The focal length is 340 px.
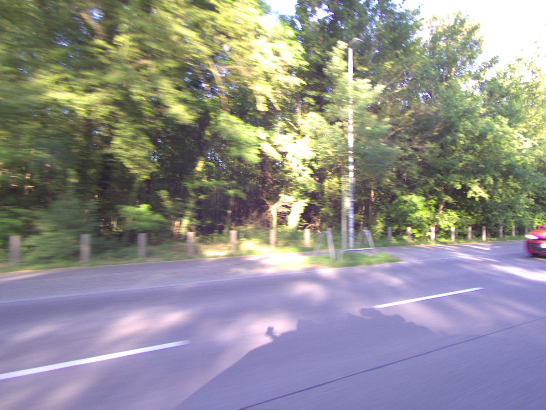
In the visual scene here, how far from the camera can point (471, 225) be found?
77.1 ft

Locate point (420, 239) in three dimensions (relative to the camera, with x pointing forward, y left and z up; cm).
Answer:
(1761, -771, -174)

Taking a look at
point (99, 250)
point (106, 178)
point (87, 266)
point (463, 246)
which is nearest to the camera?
point (87, 266)

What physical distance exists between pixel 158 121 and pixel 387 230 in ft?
38.6

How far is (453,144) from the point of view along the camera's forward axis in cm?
1881

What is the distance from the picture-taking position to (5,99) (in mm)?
7691

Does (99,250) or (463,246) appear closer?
(99,250)

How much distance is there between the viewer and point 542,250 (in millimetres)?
12686

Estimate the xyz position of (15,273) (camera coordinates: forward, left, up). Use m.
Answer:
(7.99, 6.16, -1.58)

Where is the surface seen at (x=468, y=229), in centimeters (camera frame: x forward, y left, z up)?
(2049, -1183, -144)

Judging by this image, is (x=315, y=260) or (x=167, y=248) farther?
(x=167, y=248)

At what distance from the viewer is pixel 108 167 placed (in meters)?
15.2

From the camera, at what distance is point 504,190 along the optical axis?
73.2 feet

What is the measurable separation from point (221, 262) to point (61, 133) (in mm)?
7828

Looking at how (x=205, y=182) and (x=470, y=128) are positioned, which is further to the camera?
(x=470, y=128)

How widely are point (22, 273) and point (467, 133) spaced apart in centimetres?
2036

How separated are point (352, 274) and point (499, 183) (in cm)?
1602

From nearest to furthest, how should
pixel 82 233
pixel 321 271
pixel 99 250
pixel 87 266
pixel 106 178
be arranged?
pixel 321 271, pixel 87 266, pixel 82 233, pixel 99 250, pixel 106 178

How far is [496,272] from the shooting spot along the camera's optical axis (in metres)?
8.19

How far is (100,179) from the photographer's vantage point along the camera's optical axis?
48.9 ft

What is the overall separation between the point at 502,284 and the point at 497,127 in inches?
514

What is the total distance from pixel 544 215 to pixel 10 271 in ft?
99.7

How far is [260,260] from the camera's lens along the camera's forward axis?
9.97m
